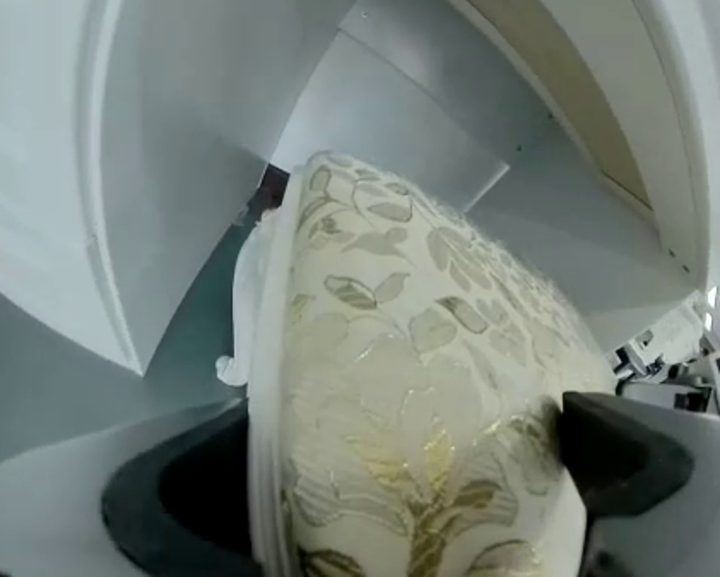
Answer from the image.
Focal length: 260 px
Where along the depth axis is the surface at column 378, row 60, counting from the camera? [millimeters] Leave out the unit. 494
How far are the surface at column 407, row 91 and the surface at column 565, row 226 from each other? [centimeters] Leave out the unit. 50.4
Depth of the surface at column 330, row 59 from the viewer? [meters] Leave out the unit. 0.500
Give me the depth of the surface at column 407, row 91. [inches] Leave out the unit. 21.3
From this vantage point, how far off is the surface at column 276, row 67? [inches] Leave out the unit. 13.1
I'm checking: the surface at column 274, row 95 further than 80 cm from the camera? No
